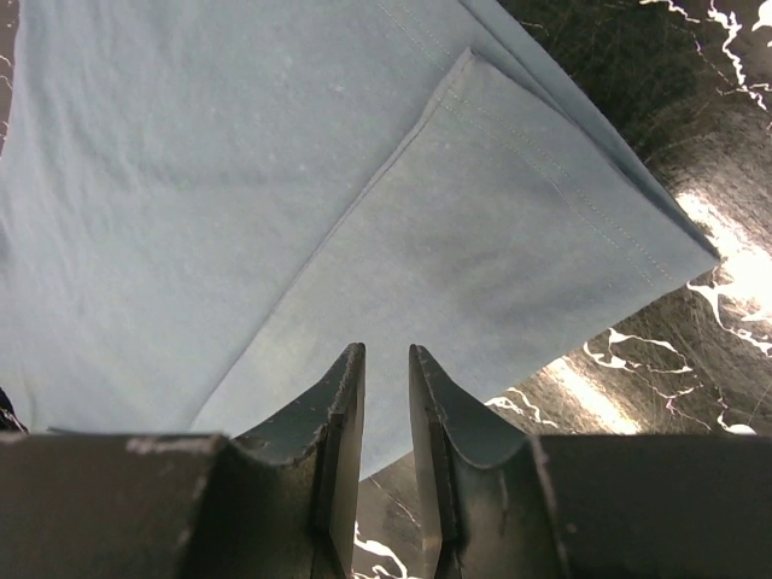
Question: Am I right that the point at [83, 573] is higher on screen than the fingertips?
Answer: No

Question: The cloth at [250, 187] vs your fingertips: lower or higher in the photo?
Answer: Higher

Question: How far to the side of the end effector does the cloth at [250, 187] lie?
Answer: Left 0.077 m

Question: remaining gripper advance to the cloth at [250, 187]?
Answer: Approx. 0.136 m

